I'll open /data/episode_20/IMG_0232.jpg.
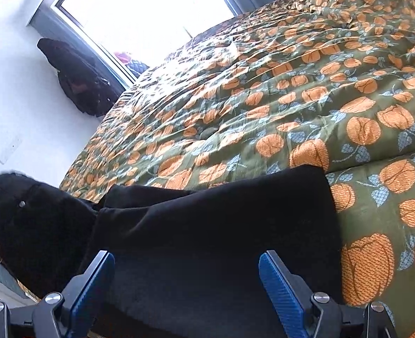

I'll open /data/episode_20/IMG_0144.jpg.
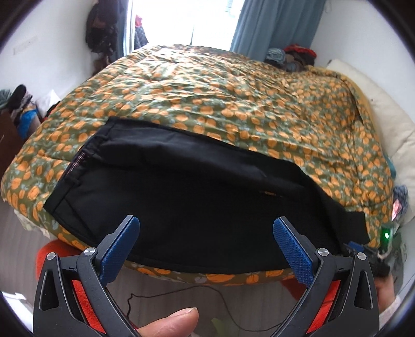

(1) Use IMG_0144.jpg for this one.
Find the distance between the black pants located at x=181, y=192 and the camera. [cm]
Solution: 32.4
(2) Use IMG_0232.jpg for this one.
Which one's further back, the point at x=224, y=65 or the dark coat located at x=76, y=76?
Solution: dark coat located at x=76, y=76
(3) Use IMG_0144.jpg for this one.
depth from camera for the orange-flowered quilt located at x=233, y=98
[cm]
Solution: 66.3
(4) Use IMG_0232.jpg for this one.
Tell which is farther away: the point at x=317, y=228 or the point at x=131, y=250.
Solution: point at x=131, y=250
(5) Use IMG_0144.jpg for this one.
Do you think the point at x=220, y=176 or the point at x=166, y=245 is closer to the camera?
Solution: point at x=166, y=245
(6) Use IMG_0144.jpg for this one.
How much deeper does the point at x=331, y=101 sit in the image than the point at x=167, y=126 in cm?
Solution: 30.9
